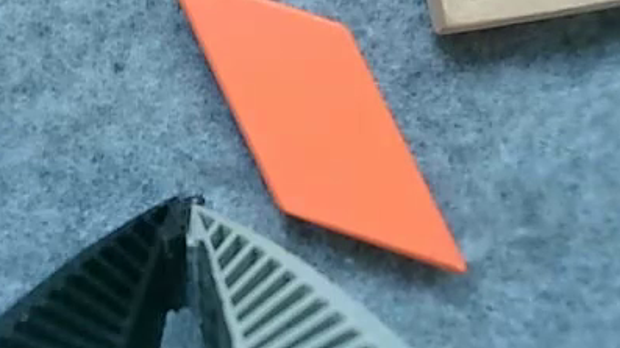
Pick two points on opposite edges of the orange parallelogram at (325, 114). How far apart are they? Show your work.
Real span ≈ 2.5 cm
Edge pixels: (250, 152), (378, 88)
Span in the image = sqrt((378 - 250)^2 + (152 - 88)^2) = 143 px
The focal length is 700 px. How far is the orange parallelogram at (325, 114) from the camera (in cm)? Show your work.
Distance from the camera = focal length * real span / span in the image = 700 * 2.5 / 143 = 12.2 cm
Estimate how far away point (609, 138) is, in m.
0.129
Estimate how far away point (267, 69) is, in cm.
12.3
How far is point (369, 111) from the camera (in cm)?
12.2
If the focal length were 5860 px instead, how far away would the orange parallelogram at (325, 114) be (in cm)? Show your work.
Distance from the camera = focal length * real span / span in the image = 5860 * 2.5 / 143 = 102.4 cm
